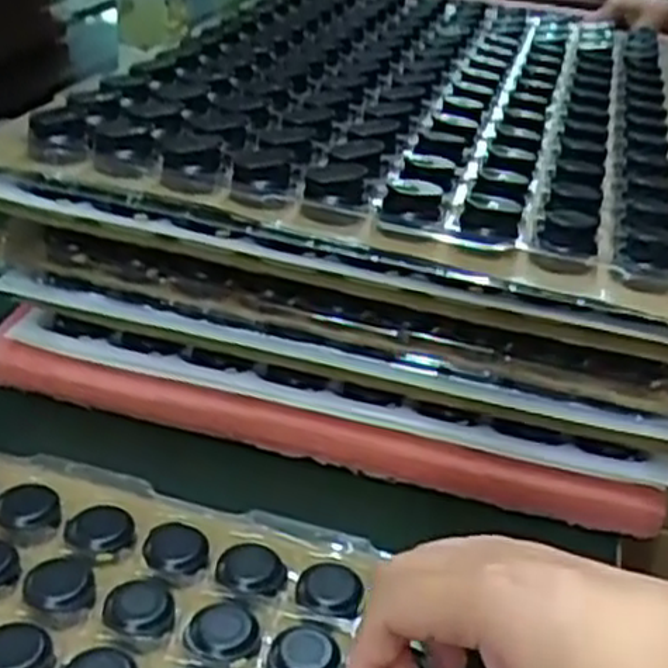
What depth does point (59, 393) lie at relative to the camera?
515mm

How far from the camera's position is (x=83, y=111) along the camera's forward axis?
1.573 ft

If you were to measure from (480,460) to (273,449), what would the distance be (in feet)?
0.365

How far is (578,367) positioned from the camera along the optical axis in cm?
43.9

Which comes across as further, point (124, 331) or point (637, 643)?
point (124, 331)

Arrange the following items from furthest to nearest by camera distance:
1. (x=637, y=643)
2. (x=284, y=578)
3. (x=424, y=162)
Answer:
(x=424, y=162)
(x=284, y=578)
(x=637, y=643)

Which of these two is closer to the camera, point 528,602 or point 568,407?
point 528,602

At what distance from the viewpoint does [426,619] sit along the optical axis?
310mm

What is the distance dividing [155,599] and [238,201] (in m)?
0.183

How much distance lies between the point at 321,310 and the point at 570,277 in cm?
12.1

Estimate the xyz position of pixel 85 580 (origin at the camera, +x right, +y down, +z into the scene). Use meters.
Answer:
(-0.107, 0.106, 0.396)

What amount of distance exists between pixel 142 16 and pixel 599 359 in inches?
17.39

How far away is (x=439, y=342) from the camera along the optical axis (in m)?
0.451

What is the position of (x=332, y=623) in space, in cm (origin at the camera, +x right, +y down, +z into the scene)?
(-0.1, 12.3, 39.1)

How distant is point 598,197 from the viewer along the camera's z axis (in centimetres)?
46.4

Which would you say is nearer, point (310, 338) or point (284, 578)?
point (284, 578)

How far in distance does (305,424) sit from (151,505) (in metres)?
0.092

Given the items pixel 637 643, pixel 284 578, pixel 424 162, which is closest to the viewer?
pixel 637 643

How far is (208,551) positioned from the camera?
425 mm

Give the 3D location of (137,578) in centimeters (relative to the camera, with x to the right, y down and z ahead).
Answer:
(-8.6, 10.7, 40.1)

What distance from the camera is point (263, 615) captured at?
1.285 ft

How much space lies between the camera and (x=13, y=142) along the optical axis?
46.0 centimetres

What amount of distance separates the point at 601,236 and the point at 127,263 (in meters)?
0.235
